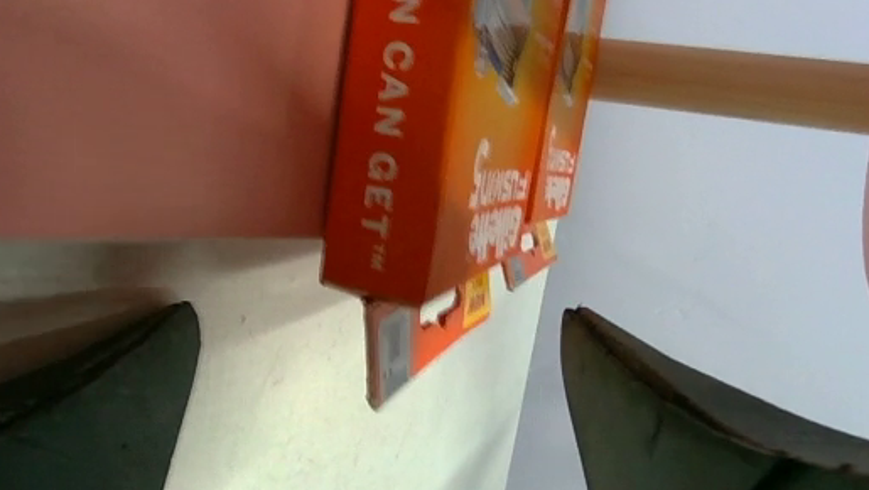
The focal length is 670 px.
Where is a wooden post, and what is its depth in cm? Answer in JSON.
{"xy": [847, 97], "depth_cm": 27.3}
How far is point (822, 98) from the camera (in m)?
0.276
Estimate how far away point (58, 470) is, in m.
0.090
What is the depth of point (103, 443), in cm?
10.3
